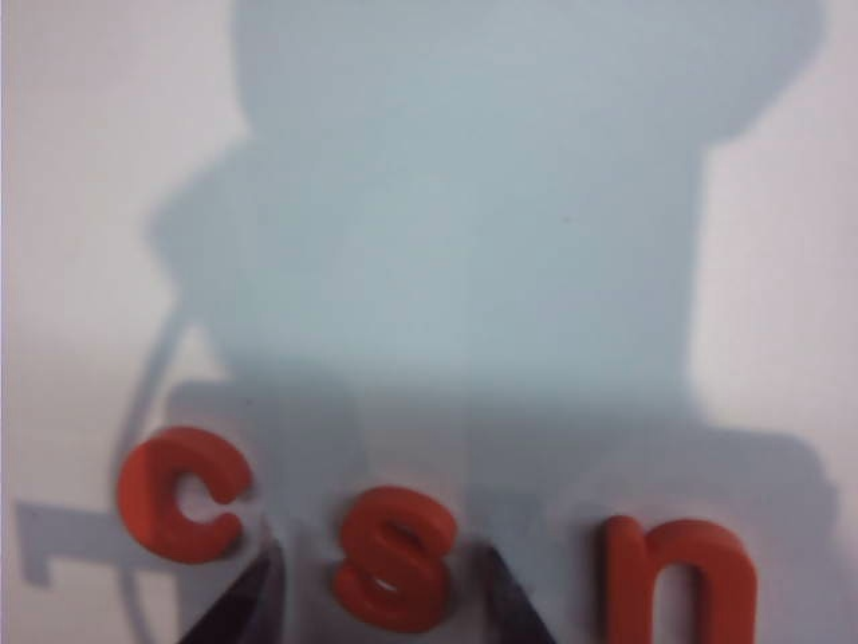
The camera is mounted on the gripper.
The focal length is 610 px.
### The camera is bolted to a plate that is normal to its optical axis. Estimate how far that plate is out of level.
16°

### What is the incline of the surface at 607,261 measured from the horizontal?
0°

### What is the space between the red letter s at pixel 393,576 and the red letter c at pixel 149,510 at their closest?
0.7 inches

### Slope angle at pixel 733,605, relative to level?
1°

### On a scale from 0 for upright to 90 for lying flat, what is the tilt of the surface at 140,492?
80°

